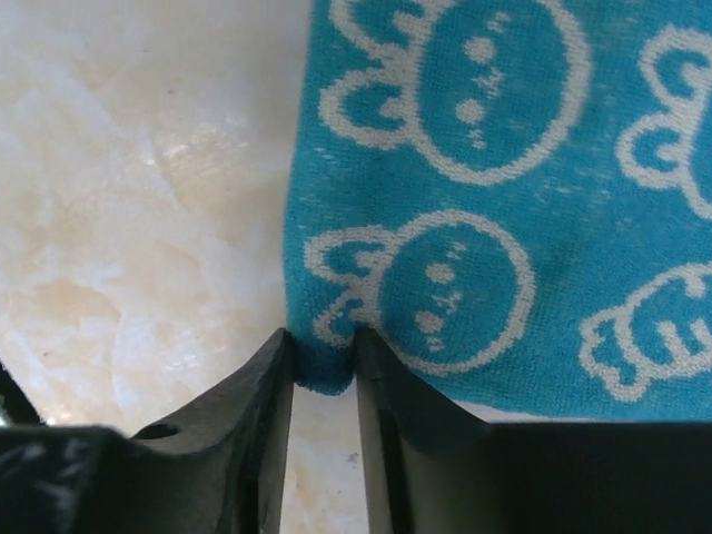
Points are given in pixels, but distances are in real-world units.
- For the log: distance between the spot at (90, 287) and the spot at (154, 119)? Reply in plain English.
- I get 5.3 cm.
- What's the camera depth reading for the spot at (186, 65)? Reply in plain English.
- I'd say 12.4 cm.
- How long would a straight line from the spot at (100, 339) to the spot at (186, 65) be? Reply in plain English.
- It's about 8.5 cm.
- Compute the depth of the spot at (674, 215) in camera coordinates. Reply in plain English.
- The spot at (674, 215) sits about 13.6 cm away.
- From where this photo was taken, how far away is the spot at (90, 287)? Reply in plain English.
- Close to 13.9 cm.
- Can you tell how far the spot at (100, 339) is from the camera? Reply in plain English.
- Around 14.4 cm.
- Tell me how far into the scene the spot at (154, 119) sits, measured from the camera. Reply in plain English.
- It's roughly 12.8 cm from the lens.
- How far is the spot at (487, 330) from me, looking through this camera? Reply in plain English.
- I'd say 13.9 cm.
